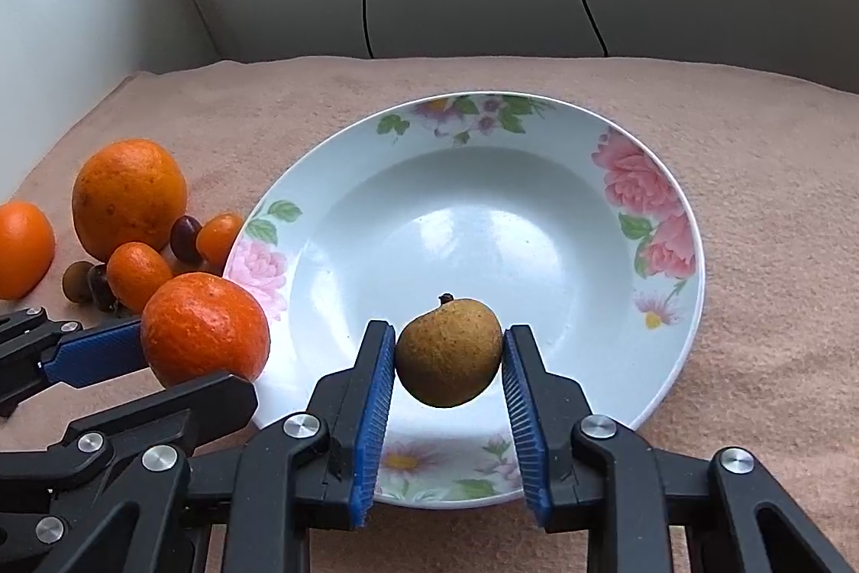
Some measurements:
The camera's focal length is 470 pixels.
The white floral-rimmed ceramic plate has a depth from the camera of 14.6 centimeters.
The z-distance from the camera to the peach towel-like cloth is 13.9 centimeters.
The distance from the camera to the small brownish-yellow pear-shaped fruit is 10.9 centimeters.
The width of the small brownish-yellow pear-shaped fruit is 2.9 centimeters.
